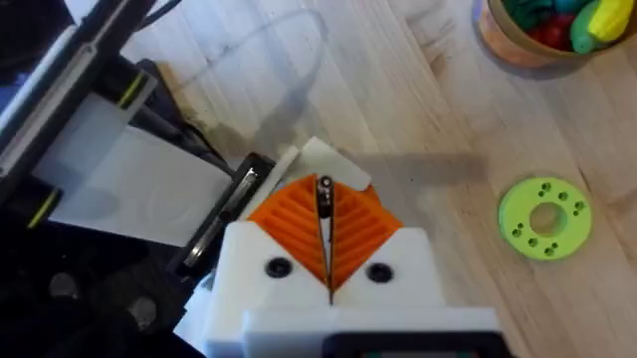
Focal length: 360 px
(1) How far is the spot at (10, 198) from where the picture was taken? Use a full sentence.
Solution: The spot at (10, 198) appears at a camera distance of 140 millimetres.
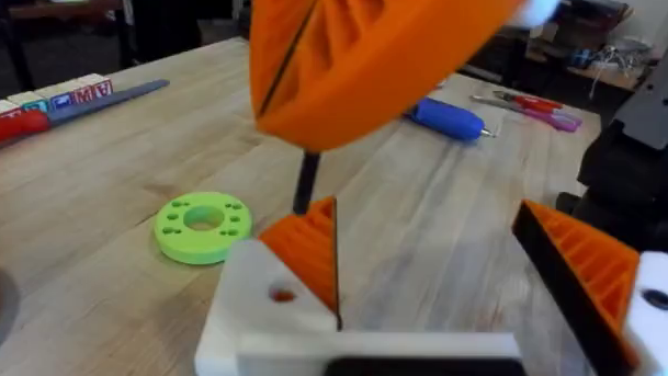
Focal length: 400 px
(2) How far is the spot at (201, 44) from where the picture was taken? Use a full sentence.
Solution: The spot at (201, 44) appears at a camera distance of 2608 millimetres.
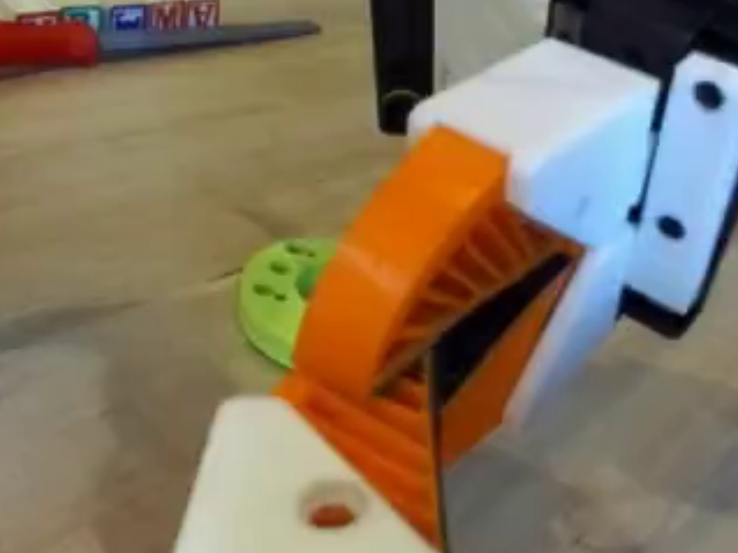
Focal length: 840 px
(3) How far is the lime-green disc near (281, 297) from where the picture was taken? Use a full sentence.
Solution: The lime-green disc near (281, 297) appears at a camera distance of 402 millimetres.
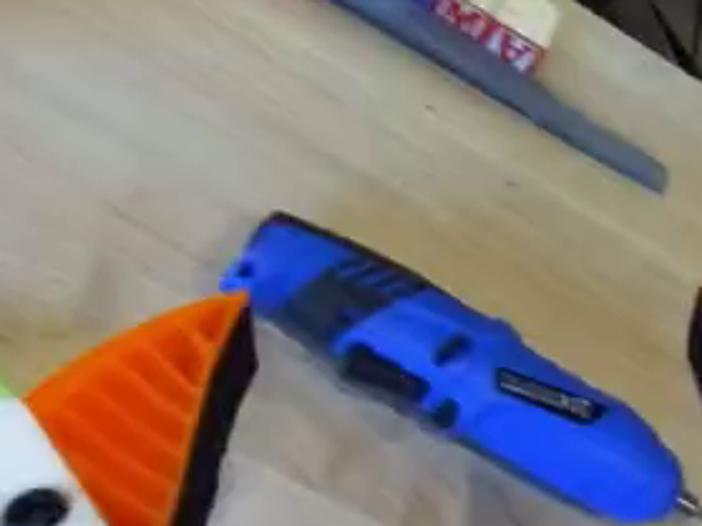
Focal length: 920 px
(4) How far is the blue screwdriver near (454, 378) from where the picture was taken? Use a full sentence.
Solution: The blue screwdriver near (454, 378) appears at a camera distance of 356 millimetres.
